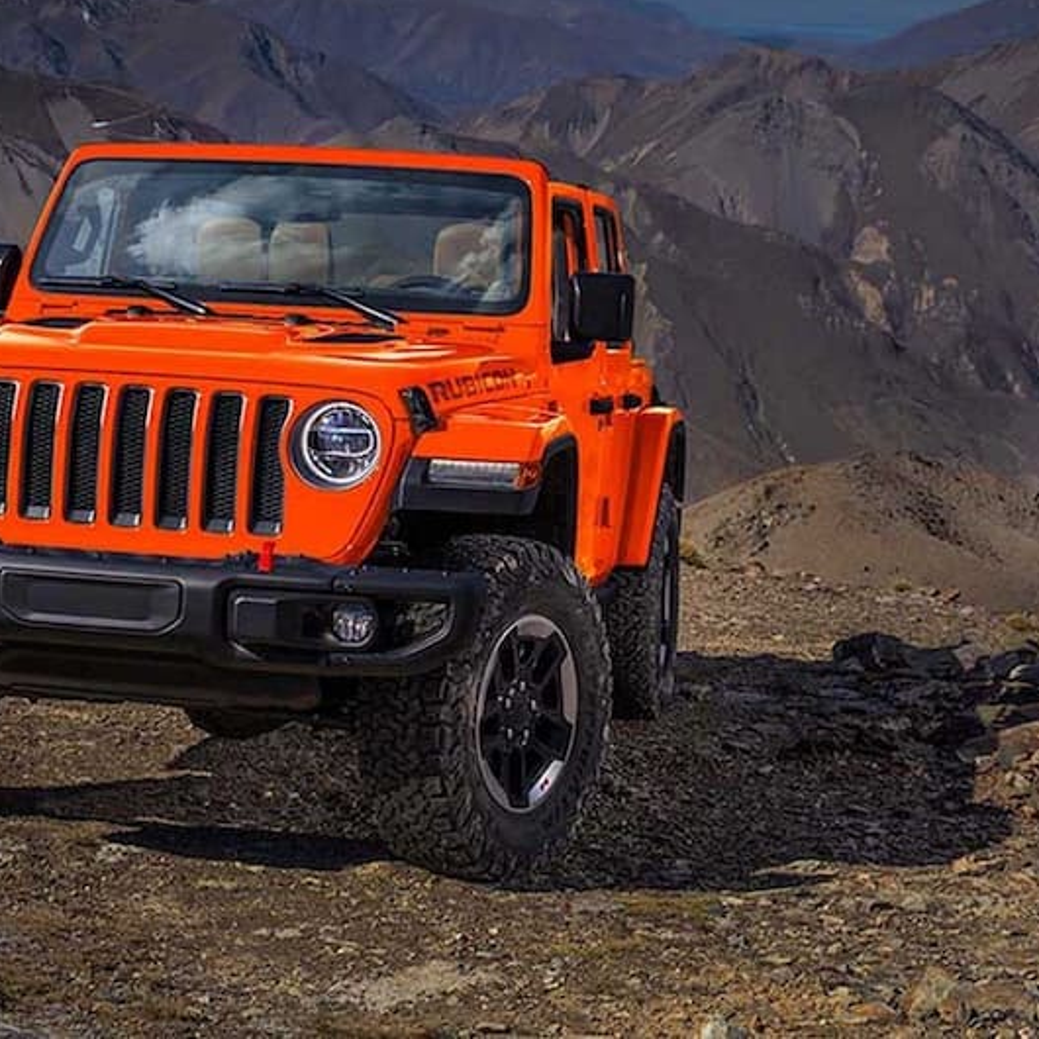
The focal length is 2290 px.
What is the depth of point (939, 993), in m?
6.32
